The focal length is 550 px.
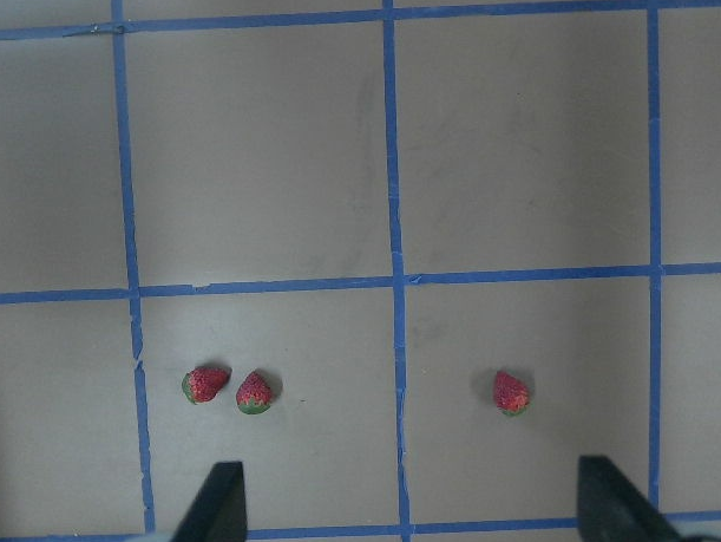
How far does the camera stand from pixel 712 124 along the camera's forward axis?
0.49 metres

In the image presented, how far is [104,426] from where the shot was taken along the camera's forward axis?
0.52 metres

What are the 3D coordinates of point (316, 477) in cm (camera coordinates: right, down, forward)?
(-4.1, 19.6, 51.8)

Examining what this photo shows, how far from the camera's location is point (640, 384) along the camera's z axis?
50.8cm

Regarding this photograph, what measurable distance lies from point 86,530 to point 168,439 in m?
0.12

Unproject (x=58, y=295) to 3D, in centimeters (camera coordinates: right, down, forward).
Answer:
(-28.0, 2.3, 51.0)

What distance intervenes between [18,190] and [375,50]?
1.148 ft

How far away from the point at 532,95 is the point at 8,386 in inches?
21.83

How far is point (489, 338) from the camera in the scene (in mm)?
507

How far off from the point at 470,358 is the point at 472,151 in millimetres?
190

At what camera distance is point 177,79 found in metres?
0.50

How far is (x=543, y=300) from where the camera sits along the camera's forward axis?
504 mm

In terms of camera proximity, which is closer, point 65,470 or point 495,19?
point 495,19

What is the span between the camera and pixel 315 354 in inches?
20.10

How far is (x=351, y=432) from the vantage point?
1.689 feet

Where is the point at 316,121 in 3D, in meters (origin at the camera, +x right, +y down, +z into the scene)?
(-0.039, -0.135, 0.496)

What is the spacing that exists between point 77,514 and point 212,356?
20.4 centimetres

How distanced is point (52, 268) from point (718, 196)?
61.4 cm

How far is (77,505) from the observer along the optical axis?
52.3 centimetres
